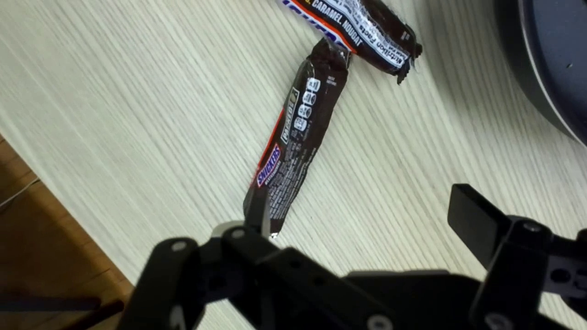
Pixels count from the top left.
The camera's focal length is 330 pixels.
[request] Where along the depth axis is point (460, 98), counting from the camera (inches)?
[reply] 9.0 in.
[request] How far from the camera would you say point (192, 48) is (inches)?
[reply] 9.0 in.
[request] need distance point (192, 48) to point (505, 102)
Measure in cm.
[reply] 21.6 cm.
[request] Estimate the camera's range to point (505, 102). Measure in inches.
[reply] 9.0 in.
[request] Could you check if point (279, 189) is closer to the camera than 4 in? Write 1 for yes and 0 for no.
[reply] 0
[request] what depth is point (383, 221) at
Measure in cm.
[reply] 26.1 cm.
